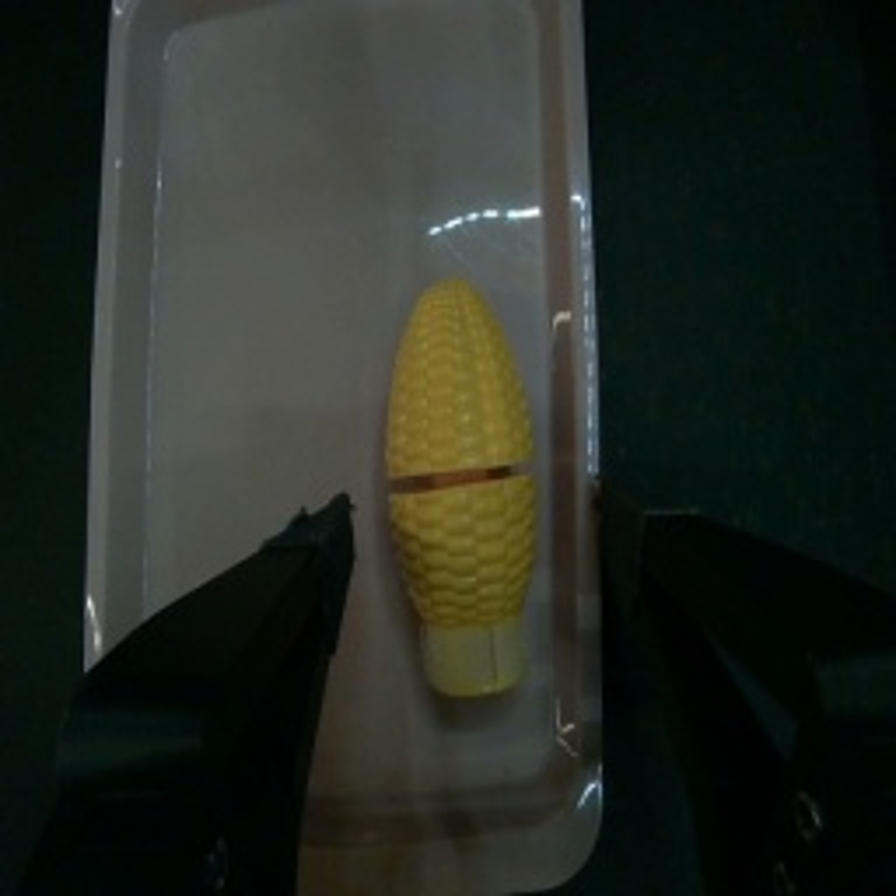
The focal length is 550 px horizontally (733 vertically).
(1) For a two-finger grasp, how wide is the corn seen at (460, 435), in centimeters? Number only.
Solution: 3.6
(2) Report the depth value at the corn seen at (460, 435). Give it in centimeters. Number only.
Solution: 13.2
